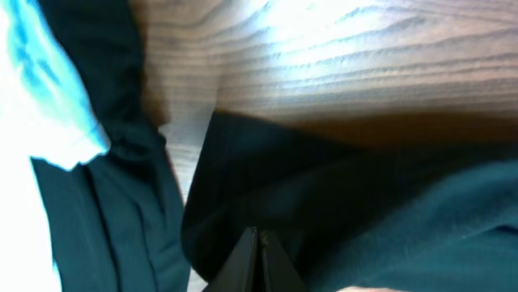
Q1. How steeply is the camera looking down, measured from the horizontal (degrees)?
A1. Approx. 63 degrees

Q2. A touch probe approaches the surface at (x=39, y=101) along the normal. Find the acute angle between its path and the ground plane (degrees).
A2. Approx. 74 degrees

